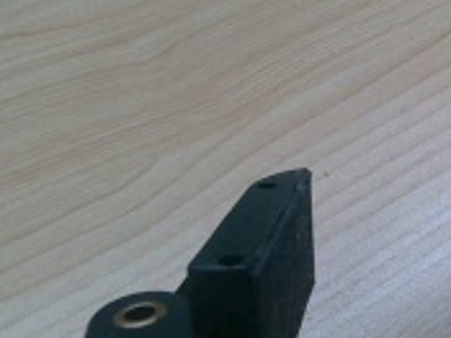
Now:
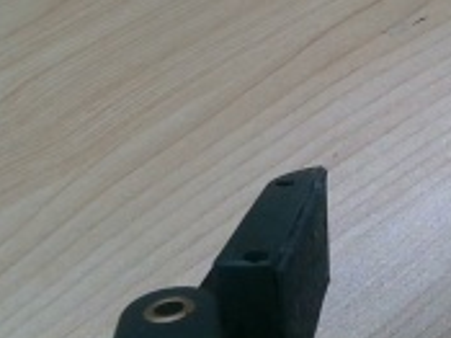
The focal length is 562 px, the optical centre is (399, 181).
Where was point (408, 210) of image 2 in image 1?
out of view
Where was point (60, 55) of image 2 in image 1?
[211, 19]
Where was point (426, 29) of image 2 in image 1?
out of view
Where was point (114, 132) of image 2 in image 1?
[267, 95]
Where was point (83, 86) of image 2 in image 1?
[235, 50]
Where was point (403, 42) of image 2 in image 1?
out of view
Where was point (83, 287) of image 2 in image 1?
hidden
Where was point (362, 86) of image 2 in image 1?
out of view
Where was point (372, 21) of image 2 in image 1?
out of view
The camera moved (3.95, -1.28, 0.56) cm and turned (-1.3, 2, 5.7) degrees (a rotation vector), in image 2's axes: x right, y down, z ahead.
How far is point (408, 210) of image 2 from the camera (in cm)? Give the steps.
In image 1: out of view, so can't triangulate
Depth ≈ 16.4 cm
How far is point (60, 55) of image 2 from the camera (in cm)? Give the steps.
In image 1: (211, 19)
Lens distortion: small
Corrected for the turn = (211, 19) rotated by (1.3, -2, -5.7) degrees = (171, 24)
Shift in x = 171 - 60 = 111 px
Pixels from centre = 171 - 399 = -228 px
Depth = (focal length * move right - pixels from centre * move ahead) / shift = (562 * 3.95 - (-228) * 0.56) / 111 = (2219.9 - (-127.68)) / 111 = 2347.58 / 111 = 21.1 cm
